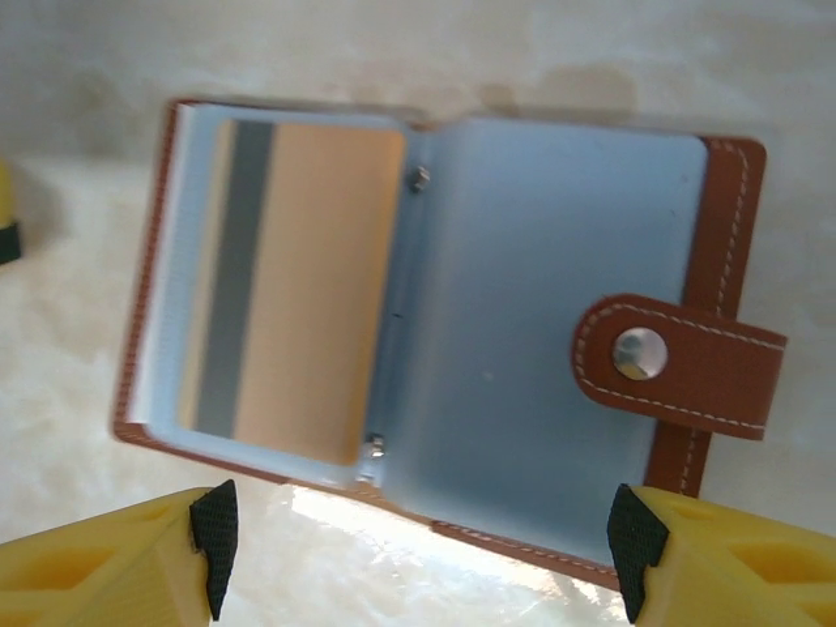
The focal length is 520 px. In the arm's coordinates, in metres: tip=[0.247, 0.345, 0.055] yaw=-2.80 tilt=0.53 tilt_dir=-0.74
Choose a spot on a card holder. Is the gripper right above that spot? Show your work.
Card holder: pixel (549, 261)
Where the gripper would land: (452, 471)
Offset right in the picture ≈ 0.022 m
Offset up in the picture ≈ 0.048 m
Picture right, in the arm's axes = (cos(yaw), sin(yaw)) = (cos(-2.80), sin(-2.80)) = (-0.942, -0.335)
Picture up, in the arm's axes = (-sin(yaw), cos(yaw)) = (0.335, -0.942)
Move = offset right * picture right + offset up * picture up = 0.022 * (-0.942, -0.335) + 0.048 * (0.335, -0.942) = (-0.005, -0.053) m
Goal = tip + move = (0.247, 0.345) + (-0.005, -0.053) = (0.242, 0.292) m
Distance to move = sqrt((-0.005)^2 + (-0.053)^2) = 0.053 m
Lined up (within 0.02 m)? 0.053 >= 0.02, so no
